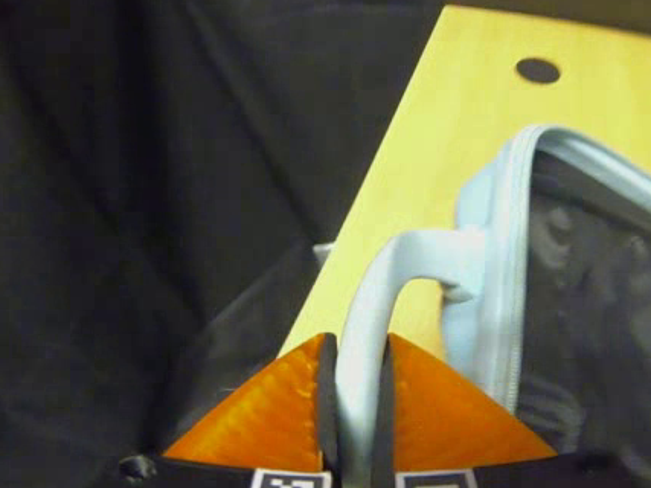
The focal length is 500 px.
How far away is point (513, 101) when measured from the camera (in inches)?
18.57

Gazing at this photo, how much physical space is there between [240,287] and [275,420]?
82.9cm

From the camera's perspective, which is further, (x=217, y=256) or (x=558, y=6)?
(x=217, y=256)

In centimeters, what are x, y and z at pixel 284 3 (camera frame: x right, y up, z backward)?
(-6.8, 40.3, -64.6)

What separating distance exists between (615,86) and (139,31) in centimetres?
64.9

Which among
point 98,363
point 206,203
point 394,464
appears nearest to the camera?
point 394,464

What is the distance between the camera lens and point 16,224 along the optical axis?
0.505 metres

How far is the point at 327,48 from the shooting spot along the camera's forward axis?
691 millimetres

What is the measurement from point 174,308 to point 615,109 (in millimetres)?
734

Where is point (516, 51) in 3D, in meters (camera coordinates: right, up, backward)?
(0.234, 0.259, -0.517)

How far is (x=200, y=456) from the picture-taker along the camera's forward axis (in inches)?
3.48

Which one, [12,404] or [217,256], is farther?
[217,256]

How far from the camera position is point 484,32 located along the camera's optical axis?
0.545 meters

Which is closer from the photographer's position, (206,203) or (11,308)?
(11,308)

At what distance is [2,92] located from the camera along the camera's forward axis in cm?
44.3

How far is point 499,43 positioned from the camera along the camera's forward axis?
52.9cm

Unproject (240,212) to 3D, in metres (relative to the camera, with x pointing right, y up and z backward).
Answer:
(-0.154, 0.060, -0.873)

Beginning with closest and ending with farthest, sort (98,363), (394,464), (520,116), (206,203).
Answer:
(394,464) < (520,116) < (98,363) < (206,203)

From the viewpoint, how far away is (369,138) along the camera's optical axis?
844 mm

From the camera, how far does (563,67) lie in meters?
0.489

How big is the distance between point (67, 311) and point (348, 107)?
577 millimetres

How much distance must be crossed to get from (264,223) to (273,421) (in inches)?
32.75

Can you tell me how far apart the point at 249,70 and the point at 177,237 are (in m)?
0.339
